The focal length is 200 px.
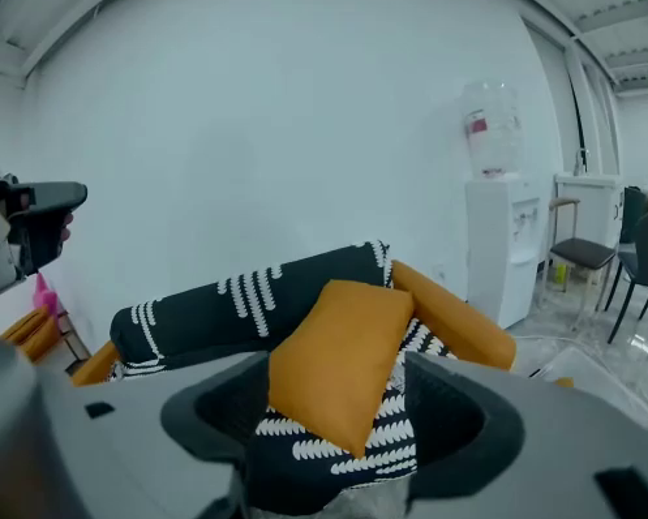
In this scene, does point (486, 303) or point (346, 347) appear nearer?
point (346, 347)

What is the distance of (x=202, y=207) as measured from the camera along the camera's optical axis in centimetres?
76.9

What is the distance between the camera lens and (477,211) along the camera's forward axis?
81.7 cm

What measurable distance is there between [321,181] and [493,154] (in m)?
0.809

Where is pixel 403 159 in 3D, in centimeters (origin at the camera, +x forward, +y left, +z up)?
(80.0, -35.9, 45.7)

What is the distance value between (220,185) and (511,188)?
1226 millimetres

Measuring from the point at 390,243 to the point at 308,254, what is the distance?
0.392 metres

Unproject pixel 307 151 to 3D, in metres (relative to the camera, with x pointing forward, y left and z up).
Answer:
(0.756, 0.073, 0.445)

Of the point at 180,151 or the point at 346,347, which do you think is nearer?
the point at 346,347

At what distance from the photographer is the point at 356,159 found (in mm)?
785

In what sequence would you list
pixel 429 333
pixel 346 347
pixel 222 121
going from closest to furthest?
pixel 346 347 < pixel 429 333 < pixel 222 121

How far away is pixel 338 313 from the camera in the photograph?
570mm

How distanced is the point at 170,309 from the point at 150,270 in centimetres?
22.5

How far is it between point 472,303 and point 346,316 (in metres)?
0.974

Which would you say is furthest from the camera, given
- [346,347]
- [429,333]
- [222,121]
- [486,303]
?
[486,303]

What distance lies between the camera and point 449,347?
1.488 feet

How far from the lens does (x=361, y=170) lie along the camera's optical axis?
798 millimetres

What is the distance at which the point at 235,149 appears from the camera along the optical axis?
0.720 metres

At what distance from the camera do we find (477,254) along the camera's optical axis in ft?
2.938

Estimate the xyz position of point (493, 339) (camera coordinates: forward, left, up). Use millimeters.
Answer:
(326, -367, -176)

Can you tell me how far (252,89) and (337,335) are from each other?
3.244 feet

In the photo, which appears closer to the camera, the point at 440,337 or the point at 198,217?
the point at 440,337

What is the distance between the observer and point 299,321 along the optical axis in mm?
823
